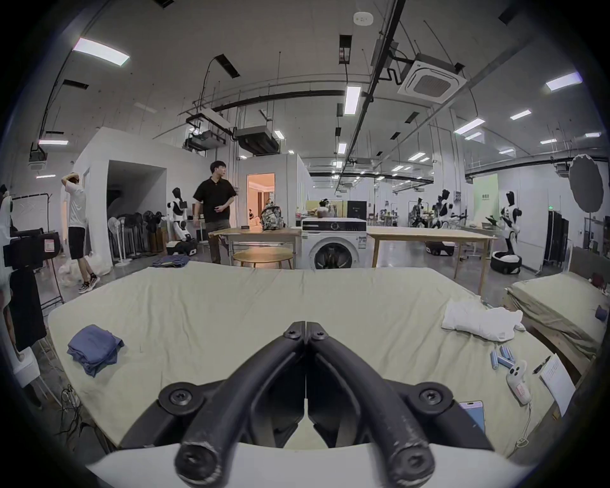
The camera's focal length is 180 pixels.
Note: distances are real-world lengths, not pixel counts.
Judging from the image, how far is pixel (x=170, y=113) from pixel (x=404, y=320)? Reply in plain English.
From pixel (x=170, y=113) to pixel (x=404, y=320) it is 862.9 cm.

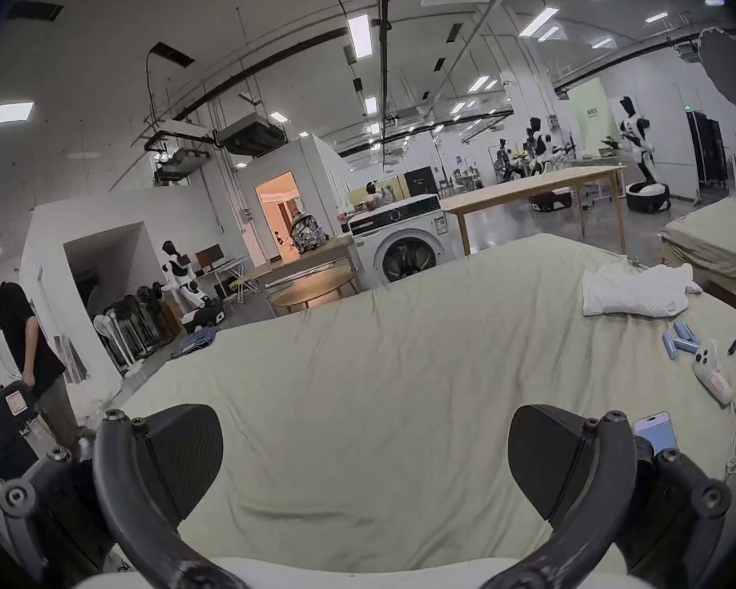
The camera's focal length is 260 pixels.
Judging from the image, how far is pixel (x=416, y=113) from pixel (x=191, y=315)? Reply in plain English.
From pixel (x=416, y=113) to pixel (x=191, y=315) it is 814.1 cm.

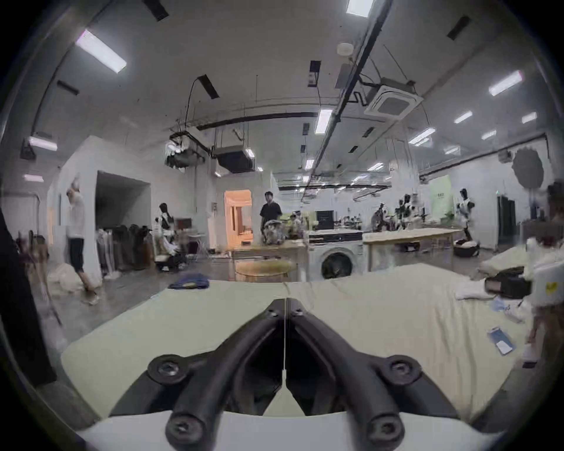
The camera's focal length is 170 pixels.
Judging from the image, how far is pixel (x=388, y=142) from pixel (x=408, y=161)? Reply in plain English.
From pixel (x=388, y=142) to pixel (x=408, y=161) it is 121.0 cm.

